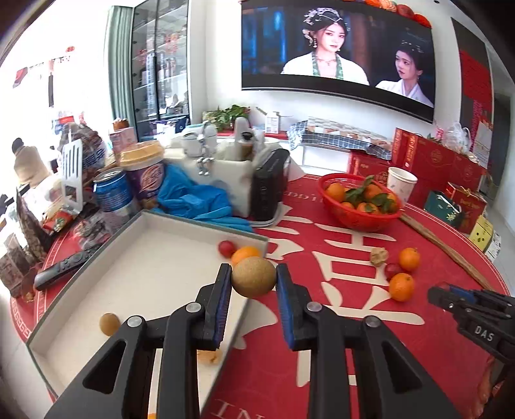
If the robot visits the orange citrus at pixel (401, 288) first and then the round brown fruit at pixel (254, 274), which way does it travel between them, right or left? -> left
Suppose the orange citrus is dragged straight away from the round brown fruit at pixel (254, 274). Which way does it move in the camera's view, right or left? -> right
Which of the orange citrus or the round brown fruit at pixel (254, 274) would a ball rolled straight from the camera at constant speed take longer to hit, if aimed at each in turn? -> the orange citrus
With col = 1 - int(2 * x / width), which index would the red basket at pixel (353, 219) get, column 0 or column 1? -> column 0
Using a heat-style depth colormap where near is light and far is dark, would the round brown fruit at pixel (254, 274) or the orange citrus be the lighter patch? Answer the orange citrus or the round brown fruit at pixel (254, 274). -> the round brown fruit
